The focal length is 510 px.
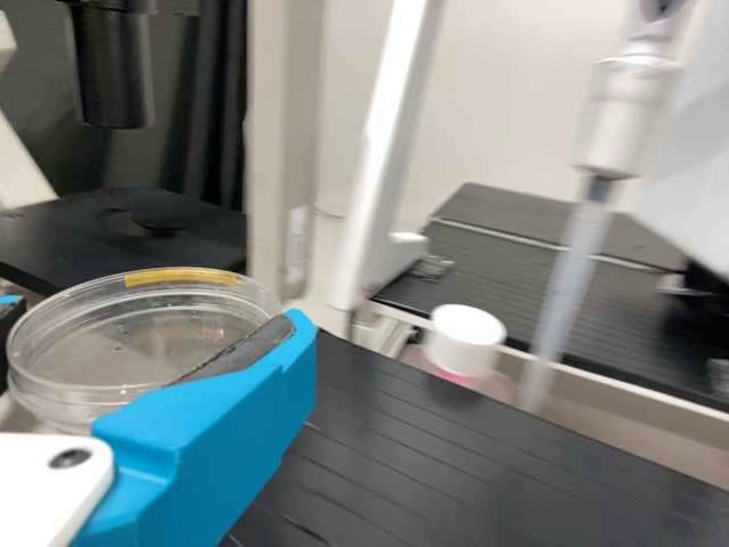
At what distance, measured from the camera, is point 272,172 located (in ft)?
0.950

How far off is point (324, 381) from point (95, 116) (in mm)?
223

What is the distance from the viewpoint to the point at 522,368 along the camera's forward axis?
1.131ft

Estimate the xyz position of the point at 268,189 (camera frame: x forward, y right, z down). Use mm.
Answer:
(295, -55, -48)

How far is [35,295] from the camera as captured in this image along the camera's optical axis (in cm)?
31.8

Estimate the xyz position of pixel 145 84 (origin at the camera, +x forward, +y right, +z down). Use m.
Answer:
(0.338, -0.143, -0.123)

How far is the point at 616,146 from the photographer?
25.8 centimetres

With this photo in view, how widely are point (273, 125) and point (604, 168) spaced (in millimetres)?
173

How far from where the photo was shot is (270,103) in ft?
0.899

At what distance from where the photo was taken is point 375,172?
1.069 feet

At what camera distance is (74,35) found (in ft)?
1.014

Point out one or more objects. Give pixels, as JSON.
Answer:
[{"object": "petri dish", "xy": [127, 337]}]

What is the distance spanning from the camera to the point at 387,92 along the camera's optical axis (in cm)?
31.5
